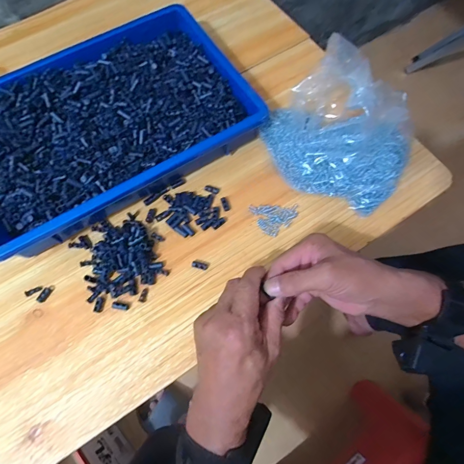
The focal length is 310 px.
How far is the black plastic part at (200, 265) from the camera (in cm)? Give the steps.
Edges: (191, 263), (208, 267)
True span ≈ 2.1 cm
Span in pixels = √((208 − 191)² + (267 − 263)²) = 17 px
Distance from the camera = focal length × true span / span in pixels = 310 × 2.1 / 17 = 38.3 cm
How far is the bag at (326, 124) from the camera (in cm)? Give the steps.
Edges: (381, 81), (298, 191)
True span ≈ 17.8 cm
Span in pixels = √((381 − 298)² + (191 − 81)²) = 138 px
Distance from the camera = focal length × true span / span in pixels = 310 × 17.8 / 138 = 40.0 cm
